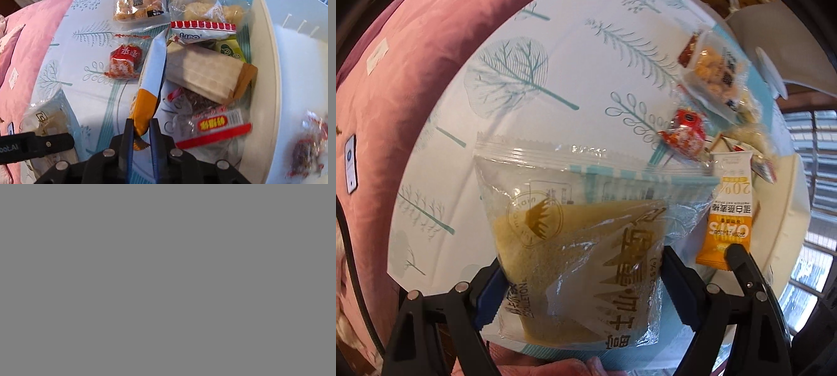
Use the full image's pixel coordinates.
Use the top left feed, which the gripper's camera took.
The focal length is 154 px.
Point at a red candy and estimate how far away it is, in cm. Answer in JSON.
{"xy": [123, 61], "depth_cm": 20.6}
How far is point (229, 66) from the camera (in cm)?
15.3
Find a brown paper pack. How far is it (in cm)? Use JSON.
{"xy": [206, 73], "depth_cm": 16.4}
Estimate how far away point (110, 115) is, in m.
0.223
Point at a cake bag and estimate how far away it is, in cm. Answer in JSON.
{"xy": [47, 118], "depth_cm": 14.3}
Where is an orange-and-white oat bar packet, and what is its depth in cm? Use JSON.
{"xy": [152, 73], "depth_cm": 13.1}
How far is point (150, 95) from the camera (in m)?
0.124
